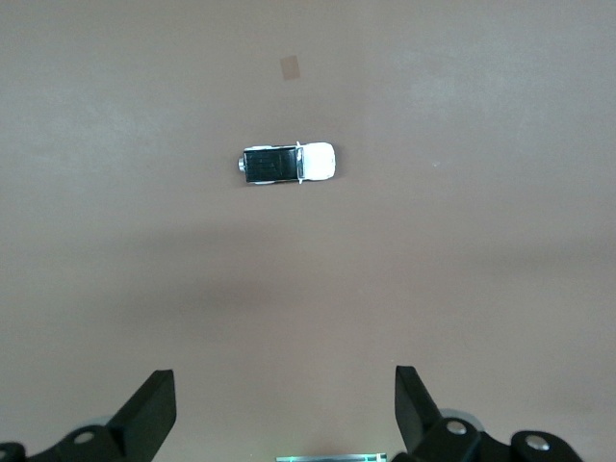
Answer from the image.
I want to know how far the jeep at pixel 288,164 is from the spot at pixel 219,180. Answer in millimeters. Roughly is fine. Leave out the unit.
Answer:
111
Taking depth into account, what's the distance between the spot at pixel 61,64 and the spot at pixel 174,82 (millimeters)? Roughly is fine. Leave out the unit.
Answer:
163
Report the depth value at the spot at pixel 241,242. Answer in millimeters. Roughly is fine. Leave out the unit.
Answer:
570
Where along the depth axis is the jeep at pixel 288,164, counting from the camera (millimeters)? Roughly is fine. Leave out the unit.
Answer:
514
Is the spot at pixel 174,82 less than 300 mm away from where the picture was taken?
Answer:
No.
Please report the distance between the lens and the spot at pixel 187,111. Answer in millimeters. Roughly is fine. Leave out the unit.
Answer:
530
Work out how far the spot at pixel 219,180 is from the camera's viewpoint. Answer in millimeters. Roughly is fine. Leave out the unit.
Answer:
551
